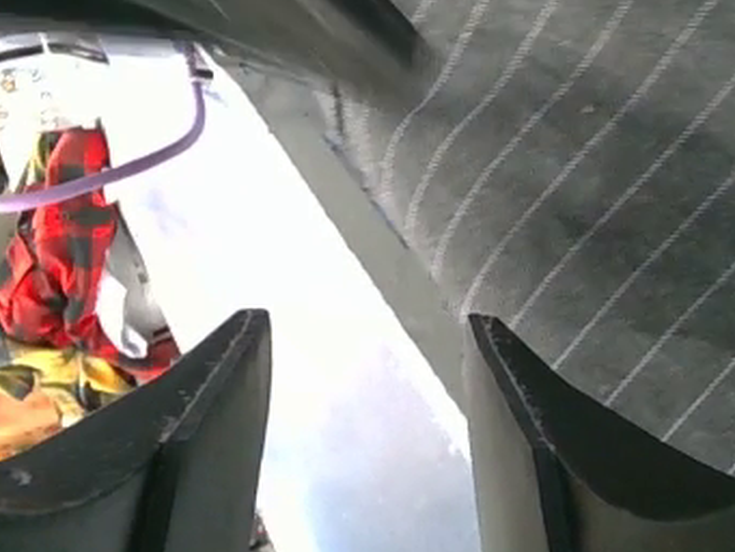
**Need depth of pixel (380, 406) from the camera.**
Roughly 440 mm.

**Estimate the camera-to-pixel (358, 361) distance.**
Depth: 445 mm.

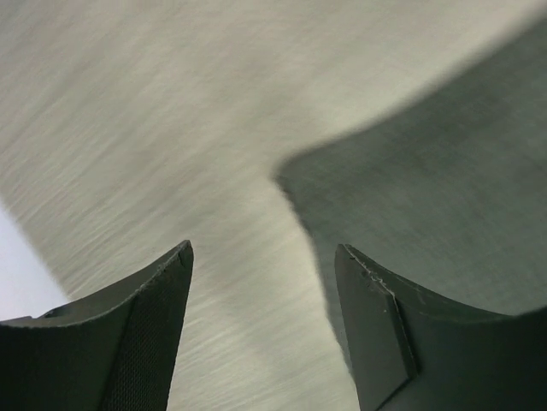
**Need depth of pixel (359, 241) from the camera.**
Roughly 302 mm.

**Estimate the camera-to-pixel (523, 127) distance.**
Depth: 255 mm.

